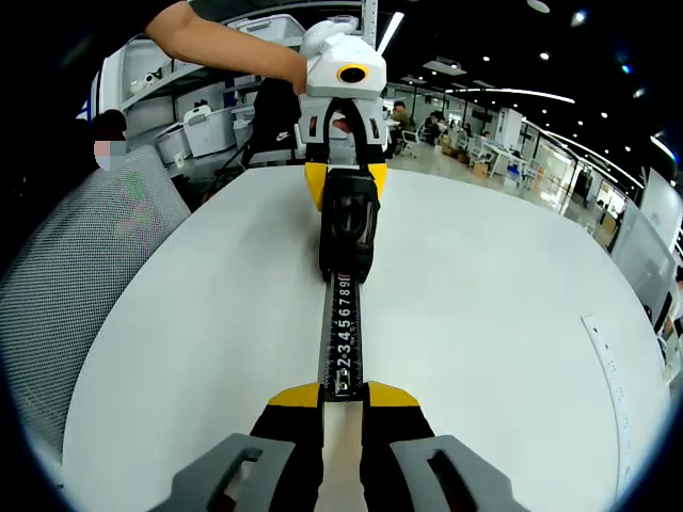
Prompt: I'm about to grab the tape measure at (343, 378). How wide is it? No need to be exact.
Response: about 2 centimeters

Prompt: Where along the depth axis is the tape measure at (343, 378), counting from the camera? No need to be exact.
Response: about 12 centimeters

